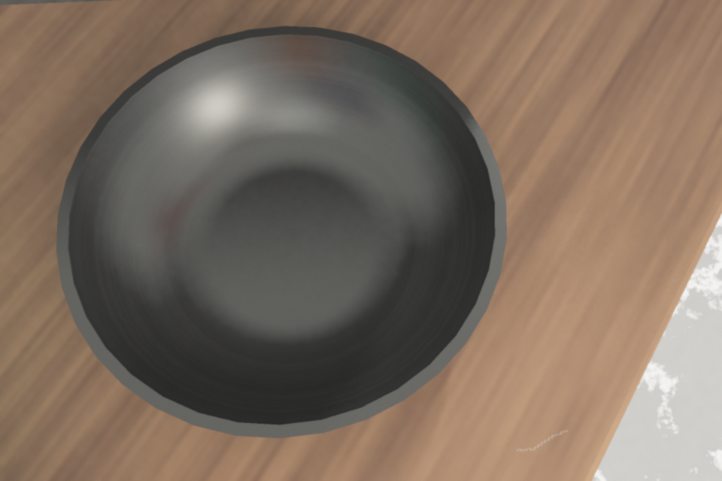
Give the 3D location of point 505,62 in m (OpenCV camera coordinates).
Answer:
(0.047, -0.058, 0.239)

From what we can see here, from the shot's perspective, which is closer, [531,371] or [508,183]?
[531,371]

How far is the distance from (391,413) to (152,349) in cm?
6.5

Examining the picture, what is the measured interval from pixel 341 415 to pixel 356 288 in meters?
0.046

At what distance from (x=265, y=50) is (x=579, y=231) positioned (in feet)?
0.349

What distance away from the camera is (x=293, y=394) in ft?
0.604

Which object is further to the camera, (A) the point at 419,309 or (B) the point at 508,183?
(B) the point at 508,183

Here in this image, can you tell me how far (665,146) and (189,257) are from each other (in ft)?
0.489

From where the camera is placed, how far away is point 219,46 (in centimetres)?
20.8

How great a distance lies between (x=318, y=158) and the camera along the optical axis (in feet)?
0.728

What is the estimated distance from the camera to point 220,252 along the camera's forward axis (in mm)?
210

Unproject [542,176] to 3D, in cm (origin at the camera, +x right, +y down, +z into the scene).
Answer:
(5.6, -1.9, 22.3)

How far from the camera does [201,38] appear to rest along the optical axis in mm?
244

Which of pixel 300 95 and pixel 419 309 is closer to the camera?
pixel 419 309

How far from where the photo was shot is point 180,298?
7.99 inches

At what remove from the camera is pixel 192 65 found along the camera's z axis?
0.683ft

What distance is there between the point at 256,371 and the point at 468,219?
0.070 metres

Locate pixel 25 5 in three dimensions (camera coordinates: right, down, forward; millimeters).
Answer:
(-115, -80, 250)

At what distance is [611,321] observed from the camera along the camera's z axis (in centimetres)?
20.6

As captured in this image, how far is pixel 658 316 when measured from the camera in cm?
20.6
